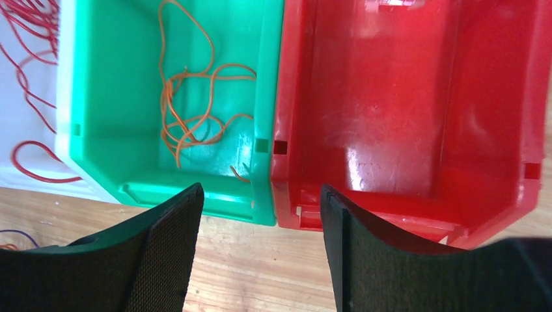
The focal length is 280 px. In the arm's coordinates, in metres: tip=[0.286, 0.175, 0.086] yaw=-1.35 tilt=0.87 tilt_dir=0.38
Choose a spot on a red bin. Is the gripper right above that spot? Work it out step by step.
Red bin: pixel (413, 80)
Where the gripper would land: (263, 190)
Error right in the picture ≈ 0.095 m
Error up in the picture ≈ 0.071 m
Picture right, in the arm's axes = (cos(yaw), sin(yaw)) = (cos(-1.35), sin(-1.35)) = (0.219, -0.976)
Picture up, in the arm's axes = (-sin(yaw), cos(yaw)) = (0.976, 0.219)
Move = error right * picture right + error up * picture up = 0.095 * (0.219, -0.976) + 0.071 * (0.976, 0.219) = (0.090, -0.077) m
New position = tip + move = (0.286, 0.175) + (0.090, -0.077) = (0.376, 0.098) m
Distance to move = sqrt(0.090^2 + (-0.077)^2) = 0.118 m
Lined up (within 0.02 m)? 0.118 >= 0.02, so no
